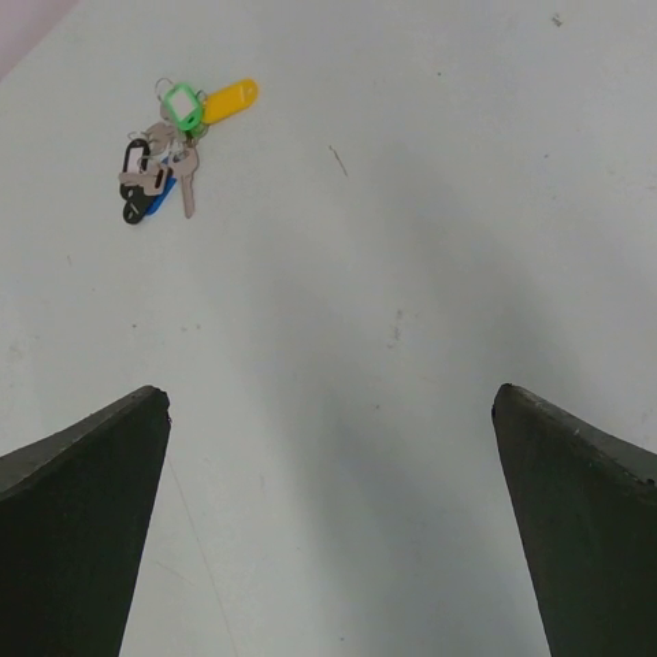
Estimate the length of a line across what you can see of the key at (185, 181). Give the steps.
Physical span ≈ 4.9 cm
Edge pixels: (185, 149), (185, 216)
Apparent span = 216 − 149 = 67 px
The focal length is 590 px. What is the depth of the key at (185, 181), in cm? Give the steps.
Distance from the camera = focal length × physical span ÷ apparent span = 590 × 4.9 ÷ 67 = 43.1 cm
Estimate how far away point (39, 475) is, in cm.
8.7
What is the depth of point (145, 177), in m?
0.428
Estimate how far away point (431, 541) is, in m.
0.289
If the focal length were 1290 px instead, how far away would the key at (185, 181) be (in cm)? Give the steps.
Distance from the camera = focal length × physical span ÷ apparent span = 1290 × 4.9 ÷ 67 = 94.3 cm
